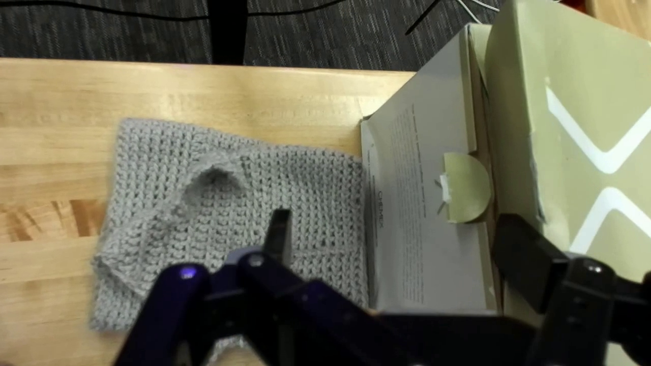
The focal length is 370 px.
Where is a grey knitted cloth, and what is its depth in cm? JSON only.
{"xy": [244, 203], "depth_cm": 26.6}
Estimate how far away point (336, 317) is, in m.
0.084
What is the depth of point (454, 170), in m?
0.166
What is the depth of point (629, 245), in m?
0.165
